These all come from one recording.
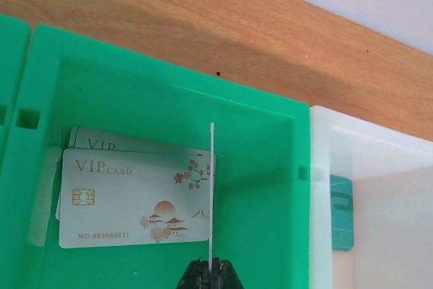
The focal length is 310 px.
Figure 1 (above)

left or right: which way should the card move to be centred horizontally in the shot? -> Right
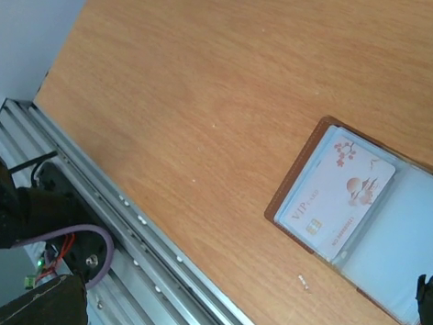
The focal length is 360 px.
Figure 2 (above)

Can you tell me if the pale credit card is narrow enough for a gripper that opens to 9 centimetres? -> Yes
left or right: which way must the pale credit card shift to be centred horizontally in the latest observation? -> Left
